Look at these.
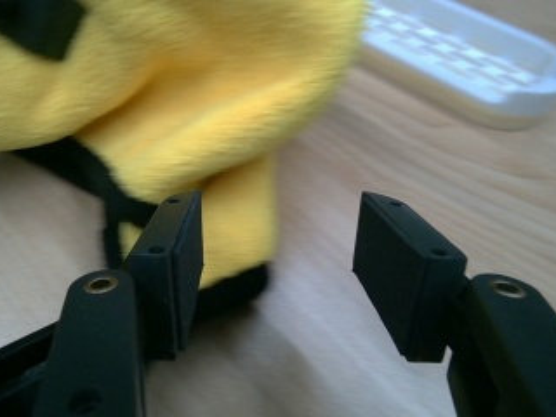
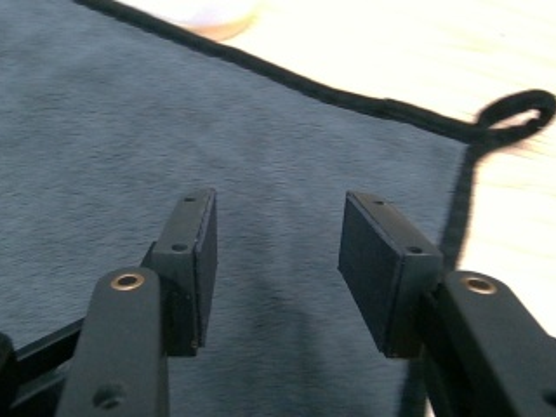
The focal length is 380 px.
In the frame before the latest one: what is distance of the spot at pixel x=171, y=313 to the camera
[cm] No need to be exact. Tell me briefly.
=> That's 7 cm.
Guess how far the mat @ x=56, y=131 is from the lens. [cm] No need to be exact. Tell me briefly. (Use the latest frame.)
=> Its depth is about 16 cm.
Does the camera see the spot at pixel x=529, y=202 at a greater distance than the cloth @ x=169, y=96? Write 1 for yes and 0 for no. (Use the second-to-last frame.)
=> 1
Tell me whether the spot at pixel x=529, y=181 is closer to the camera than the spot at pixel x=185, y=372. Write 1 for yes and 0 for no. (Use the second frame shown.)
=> 0
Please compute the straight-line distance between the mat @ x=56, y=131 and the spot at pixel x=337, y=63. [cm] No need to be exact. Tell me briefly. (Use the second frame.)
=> I'd say 14 cm.
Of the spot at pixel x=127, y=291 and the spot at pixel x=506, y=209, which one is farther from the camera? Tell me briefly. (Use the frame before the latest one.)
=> The spot at pixel x=506, y=209 is the more distant one.
